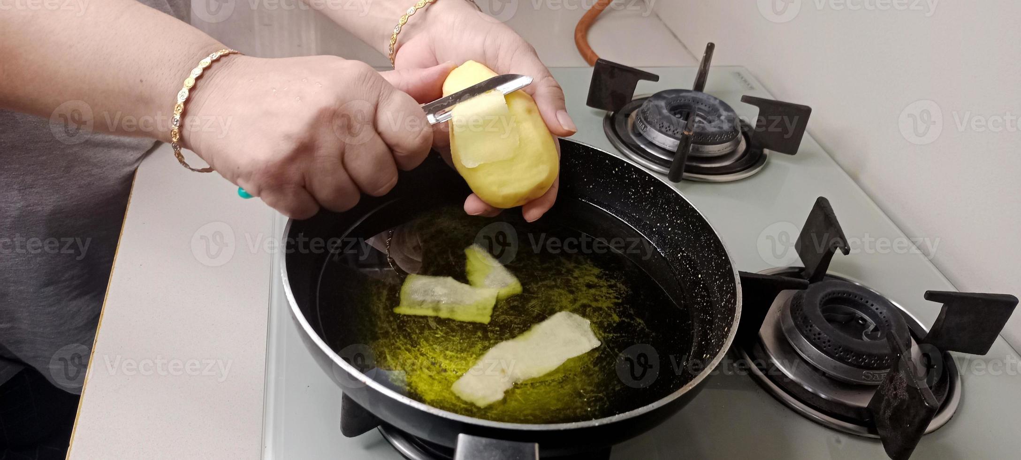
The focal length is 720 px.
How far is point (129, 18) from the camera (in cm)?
43.5
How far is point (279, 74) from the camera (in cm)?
42.9
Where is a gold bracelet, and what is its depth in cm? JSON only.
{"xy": [182, 106], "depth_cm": 42.9}
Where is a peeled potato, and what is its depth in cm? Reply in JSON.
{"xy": [499, 142], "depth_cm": 45.7}
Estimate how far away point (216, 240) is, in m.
0.56
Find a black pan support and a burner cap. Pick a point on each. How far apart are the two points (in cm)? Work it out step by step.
Black pan support: pixel (764, 135), depth ≈ 66.8 cm
Burner cap: pixel (843, 328), depth ≈ 48.9 cm
Difference in the image plane ≈ 15.4 cm
Depth difference = 66.8 - 48.9 = 17.9 cm
Distance = sqrt(difference in the image plane^2 + depth difference^2) = sqrt(15.4^2 + 17.9^2) = 23.6 cm
